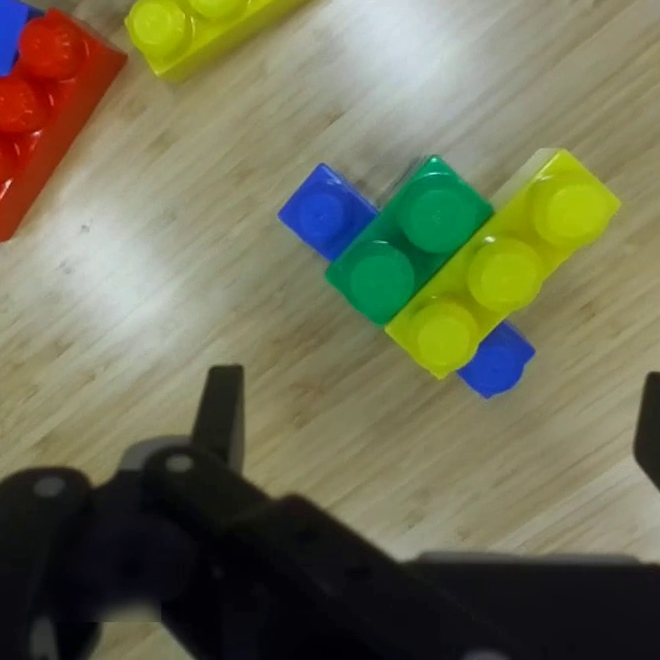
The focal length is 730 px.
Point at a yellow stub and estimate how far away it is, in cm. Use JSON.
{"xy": [553, 215], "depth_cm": 25.1}
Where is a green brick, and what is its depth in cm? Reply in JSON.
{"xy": [407, 243], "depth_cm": 27.1}
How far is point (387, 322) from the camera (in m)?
0.272
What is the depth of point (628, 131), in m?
0.368
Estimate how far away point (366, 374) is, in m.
0.408
